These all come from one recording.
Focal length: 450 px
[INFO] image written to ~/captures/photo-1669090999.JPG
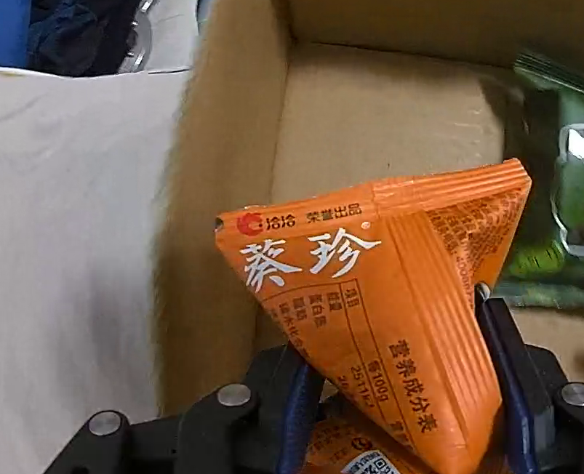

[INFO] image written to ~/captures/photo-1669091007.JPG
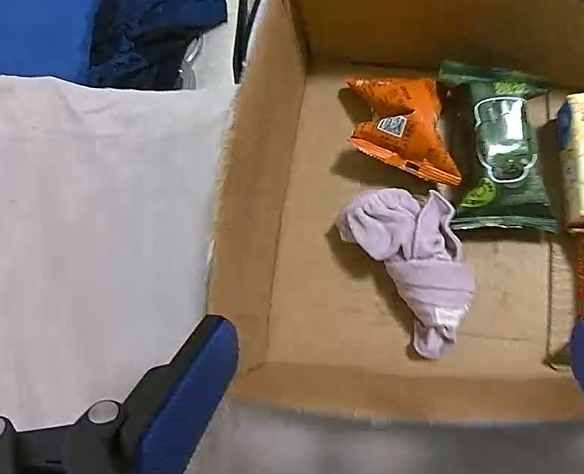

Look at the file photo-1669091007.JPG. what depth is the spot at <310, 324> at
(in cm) I'd say 31.2 centimetres.
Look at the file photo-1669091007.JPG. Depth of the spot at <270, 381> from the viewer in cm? The spot at <270, 381> sits about 25.0 centimetres away.
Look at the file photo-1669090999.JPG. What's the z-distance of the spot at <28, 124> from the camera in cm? Its depth is about 25.8 centimetres.
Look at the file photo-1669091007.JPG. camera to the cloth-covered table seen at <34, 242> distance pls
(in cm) It's about 37.7 centimetres away.
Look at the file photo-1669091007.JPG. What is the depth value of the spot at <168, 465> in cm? 8.5 centimetres.
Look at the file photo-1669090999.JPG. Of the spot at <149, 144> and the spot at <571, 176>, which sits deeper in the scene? The spot at <149, 144> sits farther back.
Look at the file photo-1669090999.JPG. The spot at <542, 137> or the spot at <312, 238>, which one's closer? Looks like the spot at <312, 238>.
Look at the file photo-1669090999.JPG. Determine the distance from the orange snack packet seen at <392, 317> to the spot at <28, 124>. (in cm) Roughly 28.1 centimetres.
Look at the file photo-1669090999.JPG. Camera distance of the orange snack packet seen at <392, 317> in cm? The orange snack packet seen at <392, 317> sits about 7.9 centimetres away.
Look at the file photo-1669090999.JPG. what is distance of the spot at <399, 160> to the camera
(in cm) 22.1 centimetres, roughly.
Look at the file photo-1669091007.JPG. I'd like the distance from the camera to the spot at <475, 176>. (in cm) Maybe 27.6 centimetres.
